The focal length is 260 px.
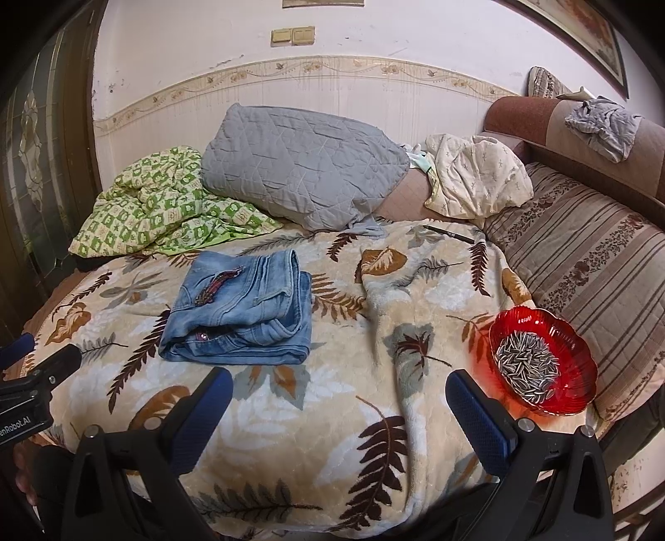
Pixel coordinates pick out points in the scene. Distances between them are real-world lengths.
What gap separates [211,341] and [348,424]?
0.199 meters

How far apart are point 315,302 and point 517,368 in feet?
1.115

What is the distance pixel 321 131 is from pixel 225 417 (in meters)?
0.698

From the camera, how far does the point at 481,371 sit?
0.975ft

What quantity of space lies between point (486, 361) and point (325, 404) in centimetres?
23.3

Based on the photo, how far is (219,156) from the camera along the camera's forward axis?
24.78 inches

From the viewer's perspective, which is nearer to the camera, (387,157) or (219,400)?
(219,400)

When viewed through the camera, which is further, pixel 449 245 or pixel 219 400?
pixel 449 245

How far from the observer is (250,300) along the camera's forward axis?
1.097 ft

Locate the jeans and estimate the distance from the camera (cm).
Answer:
[245,312], 30.1 cm

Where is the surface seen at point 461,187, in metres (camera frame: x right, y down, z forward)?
(0.381, -0.321, 0.665)

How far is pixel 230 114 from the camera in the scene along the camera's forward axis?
65.7cm

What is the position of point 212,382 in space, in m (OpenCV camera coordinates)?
(-0.051, 0.036, 0.091)

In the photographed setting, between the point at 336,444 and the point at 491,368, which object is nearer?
the point at 336,444

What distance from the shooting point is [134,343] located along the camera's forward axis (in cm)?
31.6

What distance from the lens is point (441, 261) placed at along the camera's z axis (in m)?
0.533

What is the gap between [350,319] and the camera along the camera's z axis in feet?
1.284

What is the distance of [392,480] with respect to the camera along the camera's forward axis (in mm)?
203

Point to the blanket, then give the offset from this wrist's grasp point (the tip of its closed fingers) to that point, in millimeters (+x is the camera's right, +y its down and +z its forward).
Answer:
(374, 416), offset (40, 99, 130)
